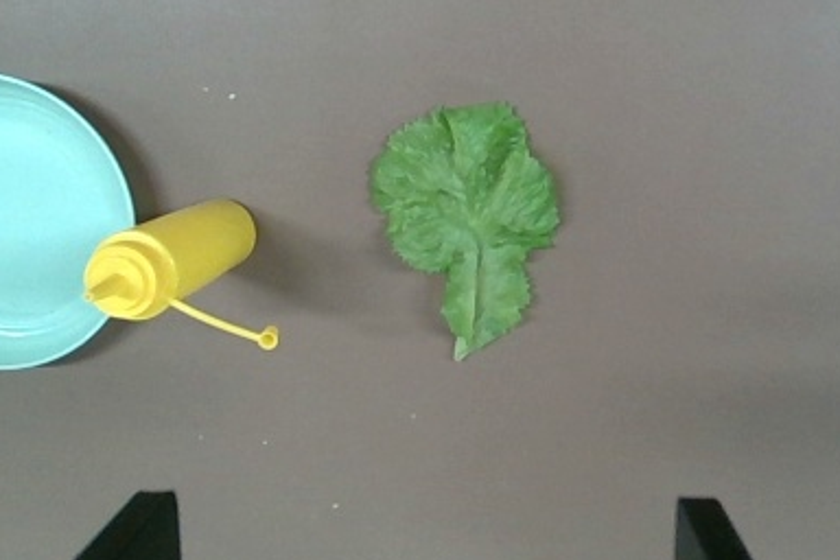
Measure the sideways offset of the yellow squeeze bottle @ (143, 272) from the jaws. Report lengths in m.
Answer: 0.162 m to the left
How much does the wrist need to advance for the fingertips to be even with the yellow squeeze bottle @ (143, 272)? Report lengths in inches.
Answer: 10.4 in
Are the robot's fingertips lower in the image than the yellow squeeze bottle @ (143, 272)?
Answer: yes
